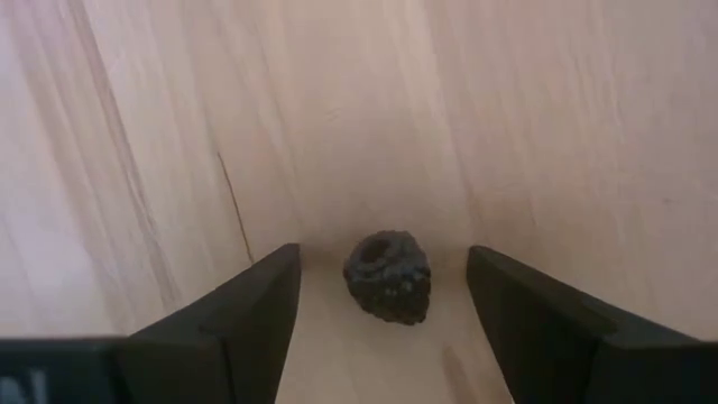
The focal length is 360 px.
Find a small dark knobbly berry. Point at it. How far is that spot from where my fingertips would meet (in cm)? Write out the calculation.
Where the fingertips would meet: pixel (393, 261), depth ≈ 10.9 cm
Small dark knobbly berry: pixel (386, 276), depth ≈ 9.0 cm
Forward = object depth - fingertip depth = 9.0 - 10.9 = -1.9 cm
Right of the fingertips ≈ -0.3 cm
Down from the fingertips ≈ 0.1 cm
Distance = sqrt(forward^2 + right^2 + down^2) = sqrt((-1.9)^2 + (-0.3)^2 + 0.1^2) = 1.9 cm
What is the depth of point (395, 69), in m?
0.098
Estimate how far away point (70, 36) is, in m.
0.102
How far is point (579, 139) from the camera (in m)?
0.098
